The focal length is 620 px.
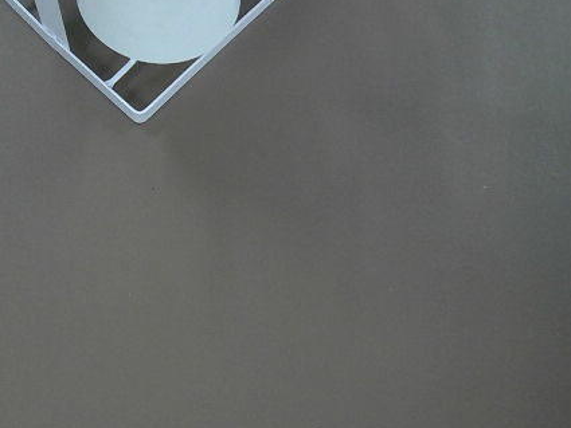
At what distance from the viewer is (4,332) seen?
312 millimetres

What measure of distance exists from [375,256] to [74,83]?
20.0cm

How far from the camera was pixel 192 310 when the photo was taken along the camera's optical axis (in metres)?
0.336

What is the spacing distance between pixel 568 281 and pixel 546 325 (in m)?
0.033

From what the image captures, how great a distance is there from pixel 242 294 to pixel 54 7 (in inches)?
7.04

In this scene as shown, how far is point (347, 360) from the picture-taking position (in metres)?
0.349

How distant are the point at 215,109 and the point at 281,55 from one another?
55mm

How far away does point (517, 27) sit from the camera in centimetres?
42.8

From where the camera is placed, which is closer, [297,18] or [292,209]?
[292,209]

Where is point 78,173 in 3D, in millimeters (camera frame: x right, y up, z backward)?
(-114, 22, -339)

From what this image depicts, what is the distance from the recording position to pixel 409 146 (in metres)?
0.389

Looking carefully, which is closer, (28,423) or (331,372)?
(28,423)

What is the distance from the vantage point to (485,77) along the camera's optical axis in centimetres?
41.3

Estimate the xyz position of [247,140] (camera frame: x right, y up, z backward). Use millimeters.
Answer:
(-22, 43, -367)

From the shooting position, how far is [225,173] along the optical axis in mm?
359

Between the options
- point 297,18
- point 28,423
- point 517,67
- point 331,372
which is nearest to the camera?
point 28,423

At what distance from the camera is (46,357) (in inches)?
12.36

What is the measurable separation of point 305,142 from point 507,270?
0.143m

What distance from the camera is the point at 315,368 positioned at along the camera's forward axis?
0.344 metres

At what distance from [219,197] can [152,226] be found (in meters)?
0.041

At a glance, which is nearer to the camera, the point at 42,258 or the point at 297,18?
the point at 42,258

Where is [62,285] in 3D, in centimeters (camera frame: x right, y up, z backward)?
(-11.8, -3.8, -32.4)

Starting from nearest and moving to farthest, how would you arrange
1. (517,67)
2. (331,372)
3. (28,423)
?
(28,423)
(331,372)
(517,67)
